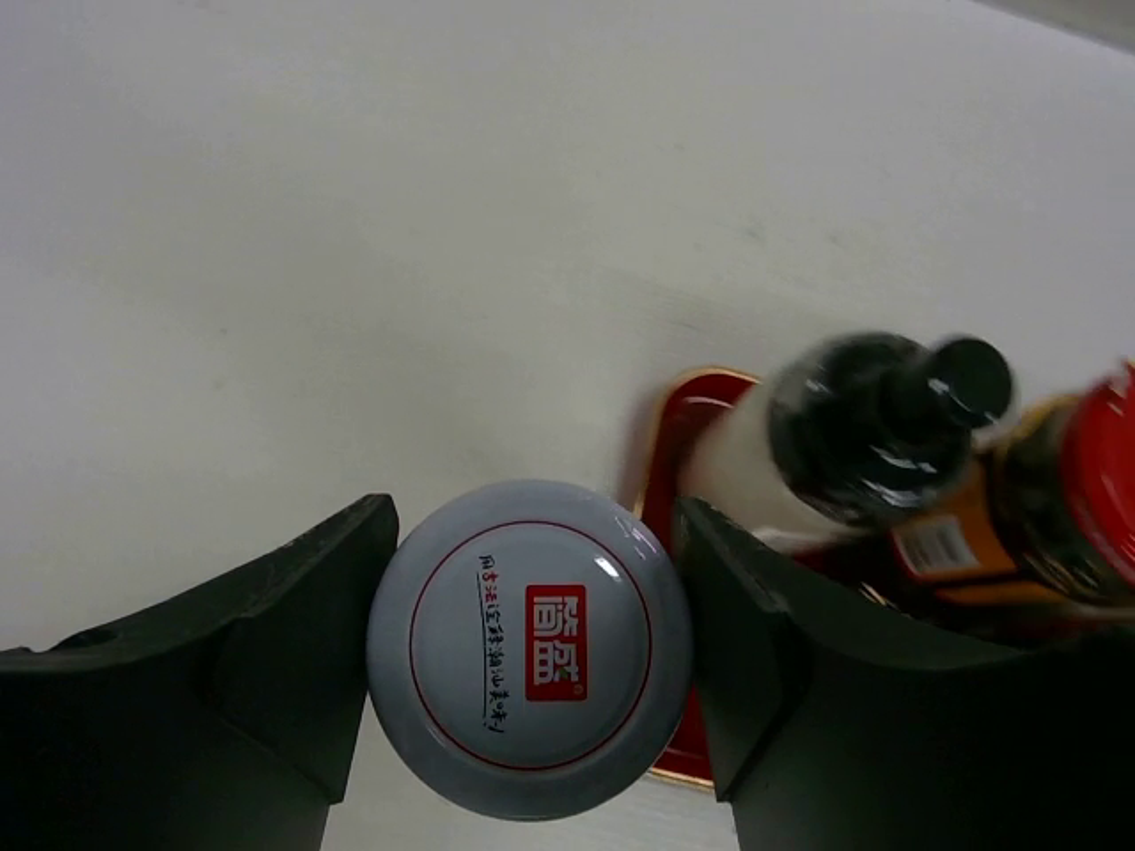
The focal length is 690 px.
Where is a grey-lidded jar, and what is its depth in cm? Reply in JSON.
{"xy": [529, 669], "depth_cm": 11.0}
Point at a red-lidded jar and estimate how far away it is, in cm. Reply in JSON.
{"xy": [1084, 488], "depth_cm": 17.9}
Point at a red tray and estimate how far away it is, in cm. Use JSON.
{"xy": [680, 424], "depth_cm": 30.8}
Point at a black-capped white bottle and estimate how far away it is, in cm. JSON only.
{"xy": [869, 426], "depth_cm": 19.2}
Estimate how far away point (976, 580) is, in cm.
23.2
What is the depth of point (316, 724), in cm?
10.2
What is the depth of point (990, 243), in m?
0.369
